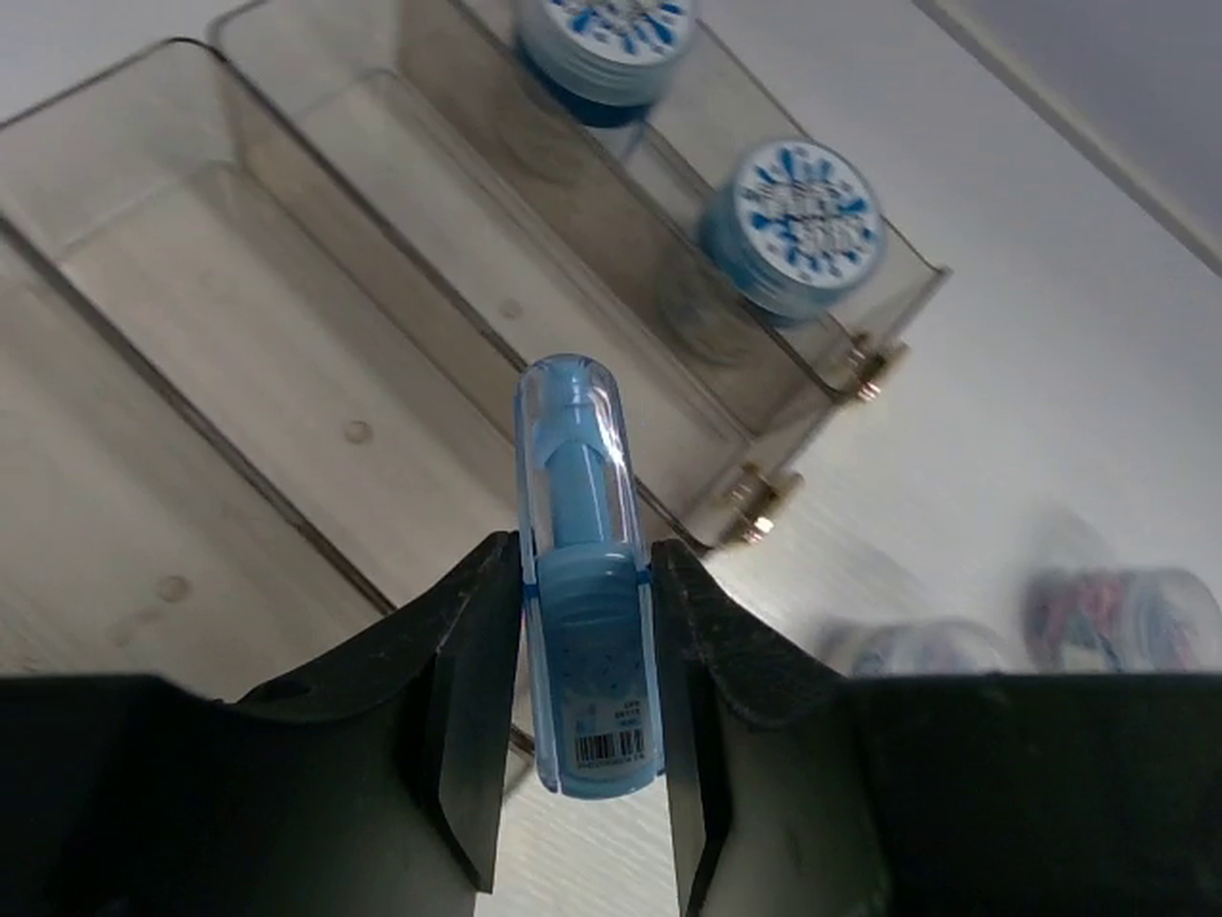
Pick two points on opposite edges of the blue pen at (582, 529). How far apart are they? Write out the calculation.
Real span ≈ 8.1 cm
Opposite edges: (570, 357), (602, 797)
Span in the image = √((602 − 570)² + (797 − 357)²) = 441 px
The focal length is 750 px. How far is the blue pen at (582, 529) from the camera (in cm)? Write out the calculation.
Distance from the camera = focal length × real span ÷ span in the image = 750 × 8.1 ÷ 441 = 13.8 cm
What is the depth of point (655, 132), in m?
0.31
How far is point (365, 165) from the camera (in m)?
0.29
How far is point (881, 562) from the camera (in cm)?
33.0
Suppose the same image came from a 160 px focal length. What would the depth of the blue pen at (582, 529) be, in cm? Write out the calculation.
Distance from the camera = focal length × real span ÷ span in the image = 160 × 8.1 ÷ 441 = 2.9 cm
